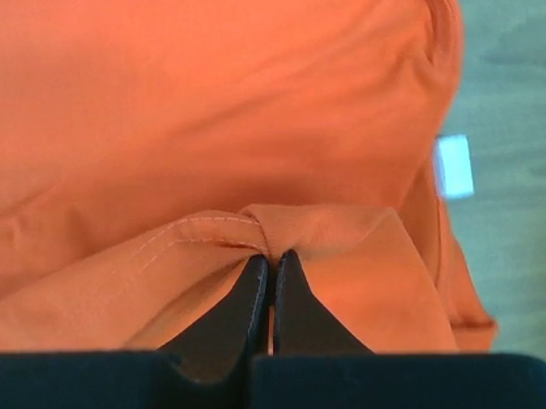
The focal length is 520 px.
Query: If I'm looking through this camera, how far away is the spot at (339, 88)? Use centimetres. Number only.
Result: 23.2
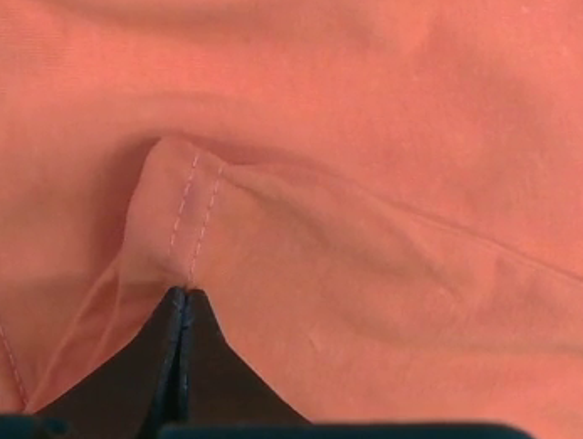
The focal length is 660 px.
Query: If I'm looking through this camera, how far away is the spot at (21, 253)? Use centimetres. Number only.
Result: 14.6
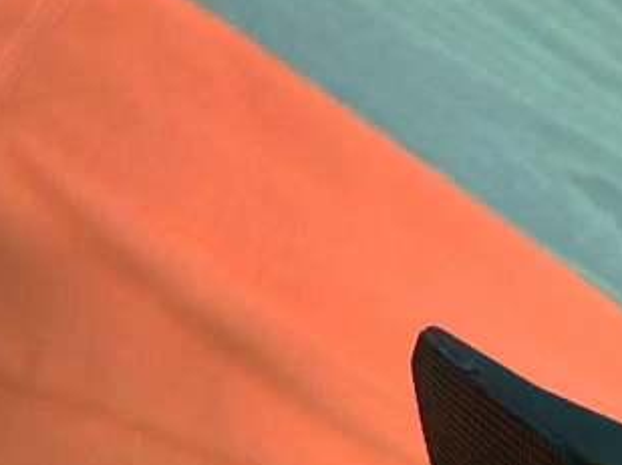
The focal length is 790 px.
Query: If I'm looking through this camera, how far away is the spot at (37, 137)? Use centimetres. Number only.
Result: 20.8
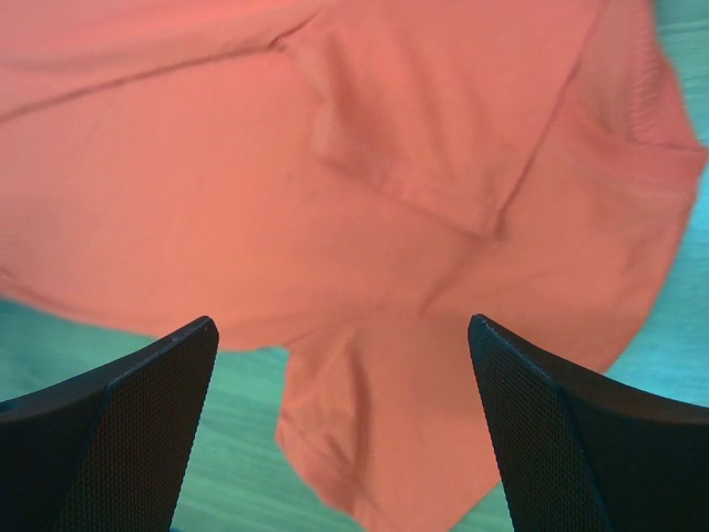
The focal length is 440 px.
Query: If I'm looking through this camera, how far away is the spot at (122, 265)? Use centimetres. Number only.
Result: 38.0
